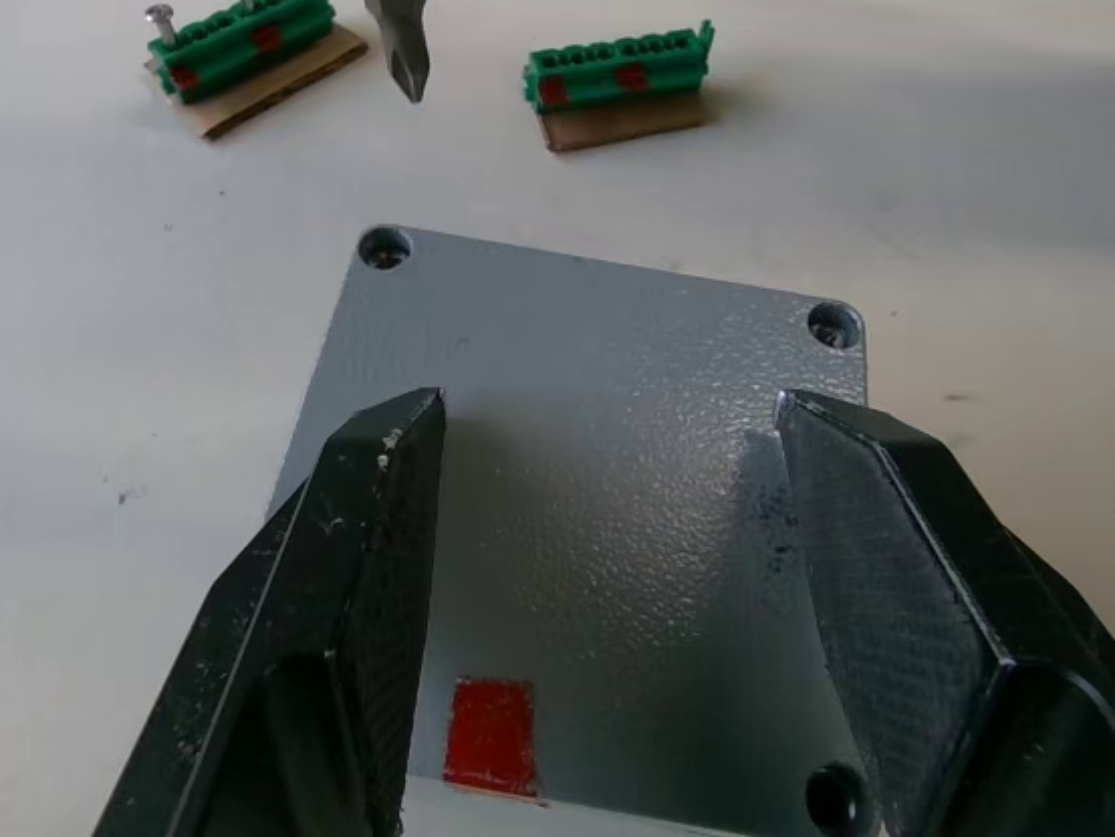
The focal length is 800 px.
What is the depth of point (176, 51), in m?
0.188
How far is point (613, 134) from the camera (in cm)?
20.1
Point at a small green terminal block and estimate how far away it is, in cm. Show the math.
Location: (581, 75)
Edge pixels: (525, 86), (705, 54)
Size in the image = √((705 - 525)² + (86 - 54)²) = 183 px
Physical size ≈ 4.6 cm
Distance = focal length × physical size / size in the image = 800 × 4.6 / 183 = 20.1 cm
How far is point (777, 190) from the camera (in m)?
0.199
